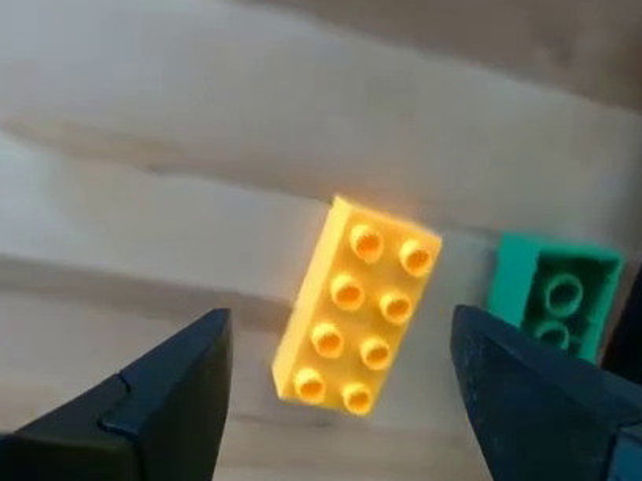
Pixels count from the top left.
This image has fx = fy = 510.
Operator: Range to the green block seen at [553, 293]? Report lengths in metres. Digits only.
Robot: 0.17
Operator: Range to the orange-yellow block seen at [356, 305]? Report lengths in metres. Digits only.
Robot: 0.15
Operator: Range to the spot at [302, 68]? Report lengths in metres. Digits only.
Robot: 0.15
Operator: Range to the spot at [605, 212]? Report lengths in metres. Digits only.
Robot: 0.18
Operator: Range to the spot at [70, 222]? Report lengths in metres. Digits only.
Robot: 0.15
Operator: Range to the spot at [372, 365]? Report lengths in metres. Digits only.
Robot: 0.16
